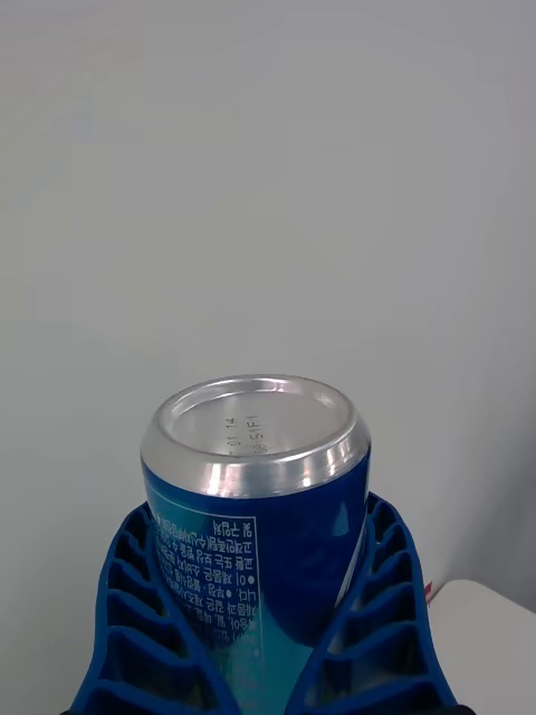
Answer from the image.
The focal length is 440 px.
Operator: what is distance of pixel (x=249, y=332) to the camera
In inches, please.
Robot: 11.1 in
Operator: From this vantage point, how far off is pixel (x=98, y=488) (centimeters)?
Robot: 24.1 cm
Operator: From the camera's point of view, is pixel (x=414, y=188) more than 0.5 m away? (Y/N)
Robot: N
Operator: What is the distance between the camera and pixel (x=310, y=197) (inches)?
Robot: 11.3 in
